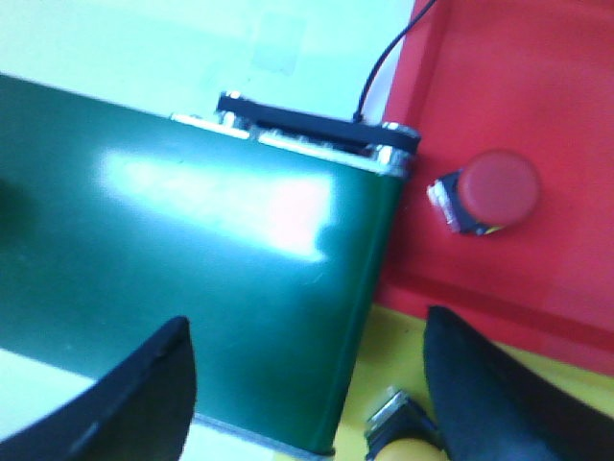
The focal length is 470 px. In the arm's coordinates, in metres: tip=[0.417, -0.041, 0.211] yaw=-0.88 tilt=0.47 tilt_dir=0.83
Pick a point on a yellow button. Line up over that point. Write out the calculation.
Yellow button: at (416, 447)
Going straight down, the gripper lands at: (331, 309)
Offset right in the picture ≈ 0.039 m
Offset up in the picture ≈ -0.065 m
Picture right, in the arm's axes = (cos(yaw), sin(yaw)) = (cos(-0.88), sin(-0.88)) = (0.637, -0.771)
Picture up, in the arm's axes = (-sin(yaw), cos(yaw)) = (0.771, 0.637)
Move = offset right · picture right + offset up · picture up = 0.039 · (0.637, -0.771) + (-0.065) · (0.771, 0.637) = (-0.025, -0.071) m
New position = tip + move = (0.417, -0.041) + (-0.025, -0.071) = (0.392, -0.112) m
Length of the move = √((-0.025)² + (-0.071)²) = 0.075 m
Lined up before moving (within 0.02 m)? 0.075 ≥ 0.02, so no
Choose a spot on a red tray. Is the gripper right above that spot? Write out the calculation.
Red tray: at (508, 74)
Going straight down, the gripper lands at: (331, 309)
Offset right in the picture ≈ 0.115 m
Offset up in the picture ≈ 0.142 m
Picture right, in the arm's axes = (cos(yaw), sin(yaw)) = (cos(-0.88), sin(-0.88)) = (0.637, -0.771)
Picture up, in the arm's axes = (-sin(yaw), cos(yaw)) = (0.771, 0.637)
Move = offset right · picture right + offset up · picture up = 0.115 · (0.637, -0.771) + 0.142 · (0.771, 0.637) = (0.183, 0.002) m
New position = tip + move = (0.417, -0.041) + (0.183, 0.002) = (0.600, -0.039) m
Length of the move = √(0.183² + 0.002²) = 0.183 m
Lined up (within 0.02 m)? 0.183 ≥ 0.02, so no
